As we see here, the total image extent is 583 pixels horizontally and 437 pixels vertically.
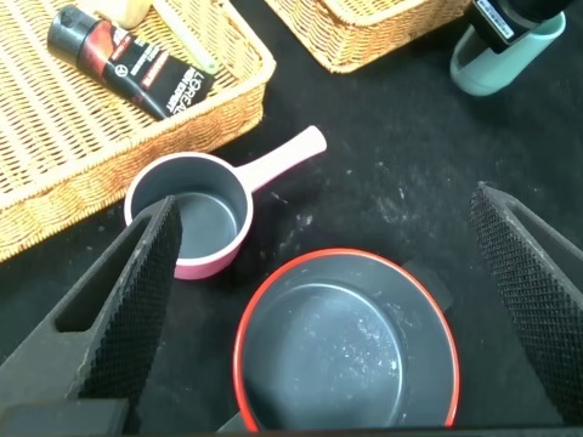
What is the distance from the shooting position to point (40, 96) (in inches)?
13.40

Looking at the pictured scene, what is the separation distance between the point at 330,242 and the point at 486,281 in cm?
15.0

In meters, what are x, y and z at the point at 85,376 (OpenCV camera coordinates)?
(-0.036, 0.028, 0.068)

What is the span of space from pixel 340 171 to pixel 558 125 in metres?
0.294

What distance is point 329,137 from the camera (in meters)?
0.391

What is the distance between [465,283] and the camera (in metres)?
0.354

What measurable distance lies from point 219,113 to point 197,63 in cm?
11.1

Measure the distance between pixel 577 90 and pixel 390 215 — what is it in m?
0.345

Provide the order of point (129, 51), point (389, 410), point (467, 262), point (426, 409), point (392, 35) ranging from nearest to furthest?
1. point (426, 409)
2. point (389, 410)
3. point (129, 51)
4. point (467, 262)
5. point (392, 35)

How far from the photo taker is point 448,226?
37.6cm

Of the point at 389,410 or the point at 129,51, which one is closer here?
the point at 389,410

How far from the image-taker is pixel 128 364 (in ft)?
0.282

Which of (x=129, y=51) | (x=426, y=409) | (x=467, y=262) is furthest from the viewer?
(x=467, y=262)

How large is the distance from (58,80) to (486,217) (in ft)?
1.235

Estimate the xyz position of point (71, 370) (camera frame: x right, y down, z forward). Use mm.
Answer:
(-39, 27, 69)

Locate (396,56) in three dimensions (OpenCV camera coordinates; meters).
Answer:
(0.124, -0.191, 0.459)

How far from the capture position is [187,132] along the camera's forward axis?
30.8 centimetres

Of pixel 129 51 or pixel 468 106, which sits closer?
pixel 129 51

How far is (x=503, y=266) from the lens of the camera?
10.7 cm

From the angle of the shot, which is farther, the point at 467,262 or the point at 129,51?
the point at 467,262

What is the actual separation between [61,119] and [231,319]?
22.5cm

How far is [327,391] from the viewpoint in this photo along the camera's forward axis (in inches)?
11.60

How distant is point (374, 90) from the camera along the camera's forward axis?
16.94 inches
